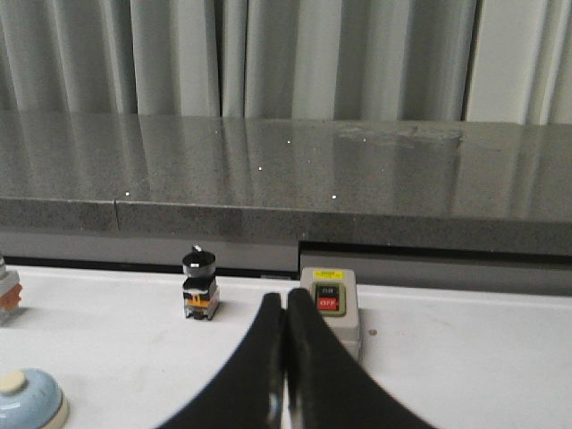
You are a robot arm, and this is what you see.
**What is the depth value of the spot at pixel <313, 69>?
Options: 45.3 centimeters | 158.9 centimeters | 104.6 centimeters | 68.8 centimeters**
104.6 centimeters

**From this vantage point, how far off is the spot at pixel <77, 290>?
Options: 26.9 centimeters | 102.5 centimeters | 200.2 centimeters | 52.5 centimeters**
52.5 centimeters

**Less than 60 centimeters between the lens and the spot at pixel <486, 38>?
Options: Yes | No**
No

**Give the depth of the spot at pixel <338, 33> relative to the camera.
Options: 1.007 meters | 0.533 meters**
1.007 meters

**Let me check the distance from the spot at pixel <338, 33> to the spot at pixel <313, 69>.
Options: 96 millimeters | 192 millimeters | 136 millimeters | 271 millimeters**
96 millimeters

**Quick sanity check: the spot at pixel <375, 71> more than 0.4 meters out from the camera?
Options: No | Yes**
Yes

